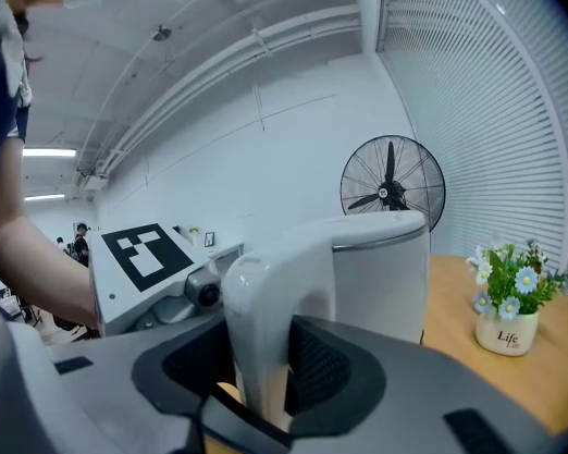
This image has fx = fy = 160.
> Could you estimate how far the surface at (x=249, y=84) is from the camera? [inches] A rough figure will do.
approx. 63 inches
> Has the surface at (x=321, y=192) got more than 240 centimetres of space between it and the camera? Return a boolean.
false
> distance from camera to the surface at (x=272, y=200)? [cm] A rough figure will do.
approx. 175 centimetres
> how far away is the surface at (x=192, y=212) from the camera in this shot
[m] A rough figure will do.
approx. 2.05 metres
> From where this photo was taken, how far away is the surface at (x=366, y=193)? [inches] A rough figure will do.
approx. 47 inches
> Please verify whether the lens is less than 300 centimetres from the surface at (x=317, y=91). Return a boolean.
true
